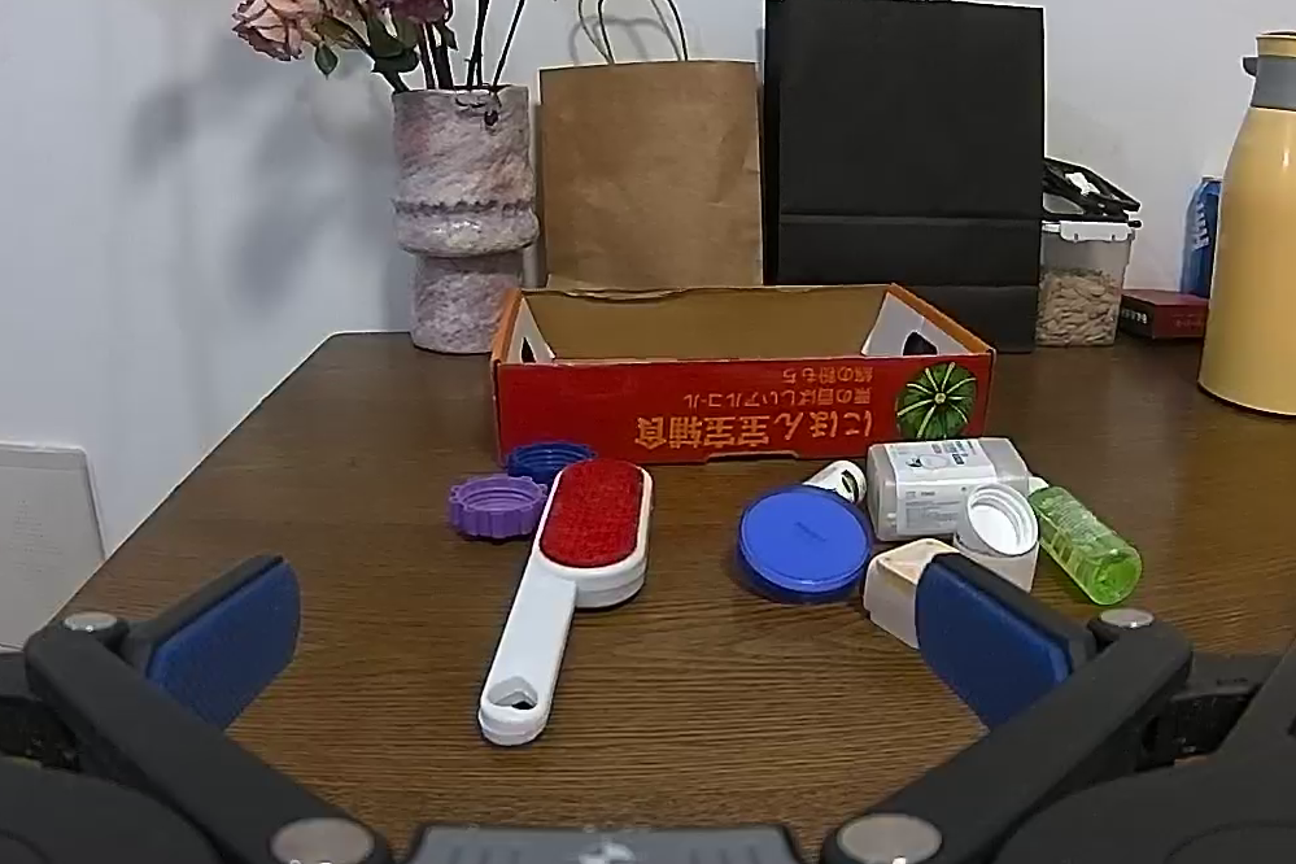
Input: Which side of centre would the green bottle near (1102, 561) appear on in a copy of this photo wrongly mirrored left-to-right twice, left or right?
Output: right
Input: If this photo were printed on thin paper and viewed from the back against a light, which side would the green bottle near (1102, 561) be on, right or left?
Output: left
